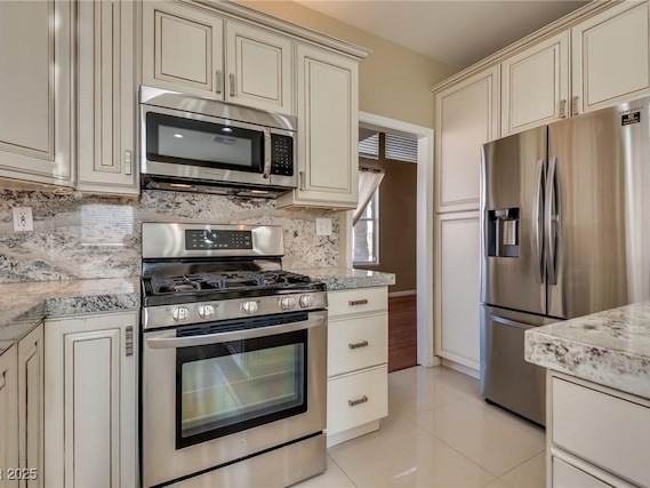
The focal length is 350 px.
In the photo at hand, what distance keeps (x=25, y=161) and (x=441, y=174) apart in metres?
2.78

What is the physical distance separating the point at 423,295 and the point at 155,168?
7.84 feet

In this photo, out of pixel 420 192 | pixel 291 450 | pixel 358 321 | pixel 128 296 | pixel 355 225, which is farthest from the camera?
pixel 355 225

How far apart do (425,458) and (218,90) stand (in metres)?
2.22

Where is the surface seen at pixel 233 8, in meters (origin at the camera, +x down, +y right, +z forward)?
(-1.22, -0.47, 1.81)

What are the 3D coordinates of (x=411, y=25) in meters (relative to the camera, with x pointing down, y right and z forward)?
(-1.71, 0.68, 2.68)

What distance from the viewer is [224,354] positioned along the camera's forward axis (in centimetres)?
149

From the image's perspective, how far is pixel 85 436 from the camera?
51.3 inches

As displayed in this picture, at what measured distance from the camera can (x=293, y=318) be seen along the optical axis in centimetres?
163

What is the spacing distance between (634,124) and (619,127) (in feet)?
0.19

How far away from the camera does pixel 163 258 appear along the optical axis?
1.92m

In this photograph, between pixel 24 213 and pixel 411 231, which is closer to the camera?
pixel 24 213

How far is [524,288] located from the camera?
2.11 meters

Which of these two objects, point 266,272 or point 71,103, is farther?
point 266,272

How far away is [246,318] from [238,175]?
2.52 feet

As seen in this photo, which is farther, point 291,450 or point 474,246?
point 474,246

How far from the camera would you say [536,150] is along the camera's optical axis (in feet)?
6.77

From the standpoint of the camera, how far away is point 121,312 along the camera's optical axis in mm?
1354

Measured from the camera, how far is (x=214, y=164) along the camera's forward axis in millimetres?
1788

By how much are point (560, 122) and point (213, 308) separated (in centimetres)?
211

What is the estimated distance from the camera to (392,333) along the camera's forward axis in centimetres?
429

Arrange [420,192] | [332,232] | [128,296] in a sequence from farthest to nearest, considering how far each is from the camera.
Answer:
[420,192]
[332,232]
[128,296]

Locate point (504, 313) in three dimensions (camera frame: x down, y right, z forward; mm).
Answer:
(462, 1190, 2248)
